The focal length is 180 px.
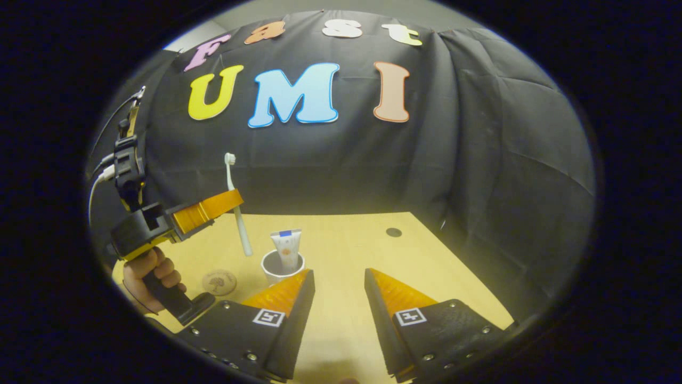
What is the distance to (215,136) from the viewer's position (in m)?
0.55

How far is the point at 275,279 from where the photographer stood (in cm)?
22.3

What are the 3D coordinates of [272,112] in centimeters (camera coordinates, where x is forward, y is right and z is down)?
(56.0, -27.2, -37.9)

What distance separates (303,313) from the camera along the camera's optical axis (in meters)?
0.09

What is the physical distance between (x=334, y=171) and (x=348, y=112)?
267 mm

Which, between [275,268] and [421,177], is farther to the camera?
[421,177]

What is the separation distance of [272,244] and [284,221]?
5.60 inches

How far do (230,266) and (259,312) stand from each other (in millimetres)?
362

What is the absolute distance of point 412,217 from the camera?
0.63 meters

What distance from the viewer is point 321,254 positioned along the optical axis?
41.0 centimetres

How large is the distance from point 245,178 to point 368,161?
506 millimetres

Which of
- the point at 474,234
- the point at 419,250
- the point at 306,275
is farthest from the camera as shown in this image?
the point at 474,234

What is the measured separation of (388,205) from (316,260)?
453mm

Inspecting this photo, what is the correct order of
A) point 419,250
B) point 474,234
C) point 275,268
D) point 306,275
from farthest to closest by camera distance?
point 474,234 → point 419,250 → point 275,268 → point 306,275

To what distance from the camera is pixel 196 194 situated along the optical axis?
597mm

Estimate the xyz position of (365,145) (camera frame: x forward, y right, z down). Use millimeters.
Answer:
(630, 92, -223)

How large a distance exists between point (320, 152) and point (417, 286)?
578 mm

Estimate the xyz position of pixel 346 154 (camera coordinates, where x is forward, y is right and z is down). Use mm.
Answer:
(637, 20, -184)

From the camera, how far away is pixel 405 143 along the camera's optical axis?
2.120 feet

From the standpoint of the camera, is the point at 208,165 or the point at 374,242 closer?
the point at 374,242

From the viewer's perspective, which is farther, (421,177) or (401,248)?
(421,177)

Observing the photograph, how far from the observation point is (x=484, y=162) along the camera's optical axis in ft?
1.60

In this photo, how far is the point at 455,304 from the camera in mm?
58
